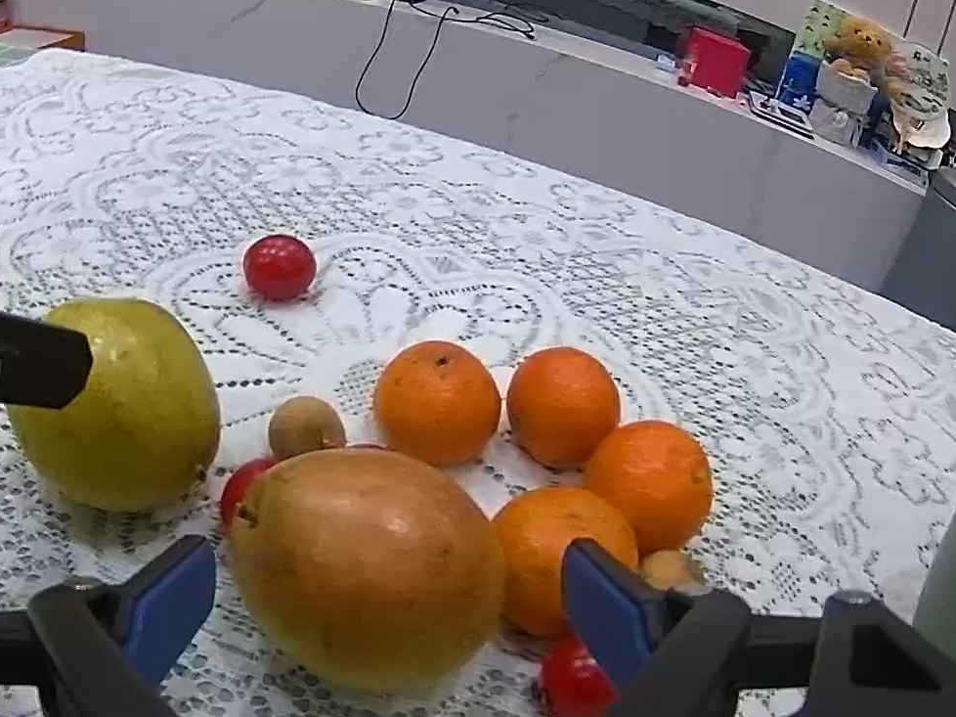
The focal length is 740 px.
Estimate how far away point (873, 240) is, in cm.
133.6
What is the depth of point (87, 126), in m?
0.473
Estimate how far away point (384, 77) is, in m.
1.557
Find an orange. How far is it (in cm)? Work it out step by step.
Pixel: (438, 399)
Edge pixels: (379, 379), (498, 425)
Size in pixels = √((498 − 379)² + (425 − 379)²) = 128 px
Physical size ≈ 4.5 cm
Depth = focal length × physical size / size in pixels = 740 × 4.5 / 128 = 26.0 cm
